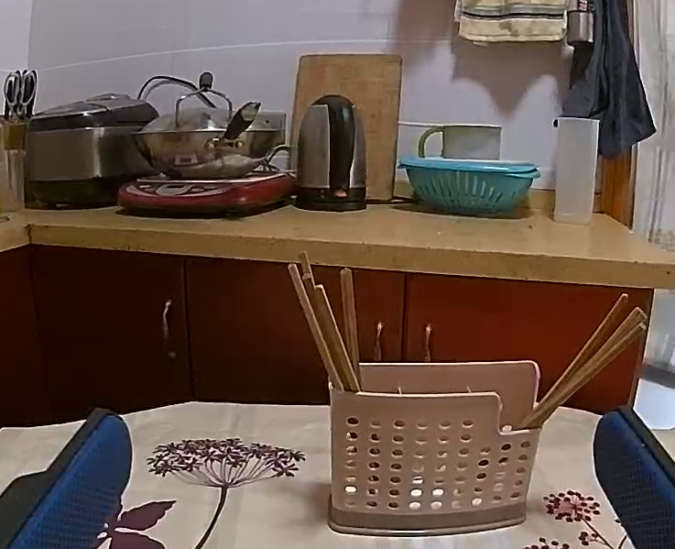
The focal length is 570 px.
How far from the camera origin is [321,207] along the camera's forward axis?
3.652 ft

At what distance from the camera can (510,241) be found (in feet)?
2.744

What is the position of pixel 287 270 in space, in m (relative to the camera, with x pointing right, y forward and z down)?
(-0.076, 0.856, -0.006)

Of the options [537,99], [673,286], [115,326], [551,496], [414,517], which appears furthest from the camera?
[537,99]

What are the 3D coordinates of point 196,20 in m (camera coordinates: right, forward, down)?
(-0.384, 1.372, -0.674)

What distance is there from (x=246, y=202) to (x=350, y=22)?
22.82 inches

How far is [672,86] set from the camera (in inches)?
51.32

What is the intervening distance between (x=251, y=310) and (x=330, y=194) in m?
0.324

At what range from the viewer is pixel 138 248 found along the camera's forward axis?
90.0 cm

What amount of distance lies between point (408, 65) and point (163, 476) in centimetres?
107.6

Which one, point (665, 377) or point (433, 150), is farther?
point (665, 377)

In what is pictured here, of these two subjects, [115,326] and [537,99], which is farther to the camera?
[537,99]

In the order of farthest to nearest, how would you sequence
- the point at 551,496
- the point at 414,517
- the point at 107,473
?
the point at 551,496 > the point at 414,517 > the point at 107,473

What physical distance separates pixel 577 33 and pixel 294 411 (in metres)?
0.972

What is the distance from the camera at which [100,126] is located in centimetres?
110.6

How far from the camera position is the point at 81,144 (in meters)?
1.092

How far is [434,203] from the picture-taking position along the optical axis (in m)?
1.121

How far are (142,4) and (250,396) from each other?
1147 mm

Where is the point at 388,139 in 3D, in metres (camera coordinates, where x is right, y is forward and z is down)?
(0.116, 1.265, -0.308)

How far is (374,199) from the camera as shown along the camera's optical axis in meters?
1.279

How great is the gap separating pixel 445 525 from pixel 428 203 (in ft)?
2.542

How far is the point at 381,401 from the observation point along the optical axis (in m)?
0.432

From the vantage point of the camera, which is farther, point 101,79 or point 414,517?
point 101,79
